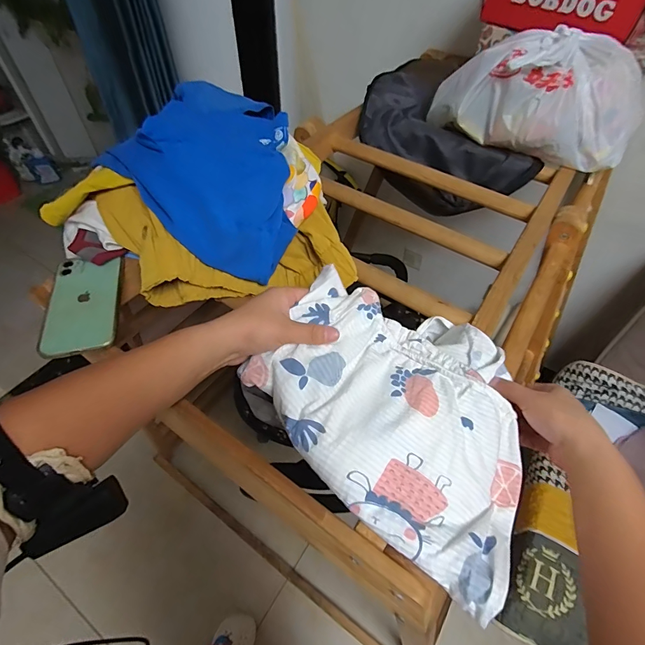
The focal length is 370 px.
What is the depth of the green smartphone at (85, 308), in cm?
43.0
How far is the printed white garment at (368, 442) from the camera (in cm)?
36.8
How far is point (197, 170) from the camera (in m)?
0.440
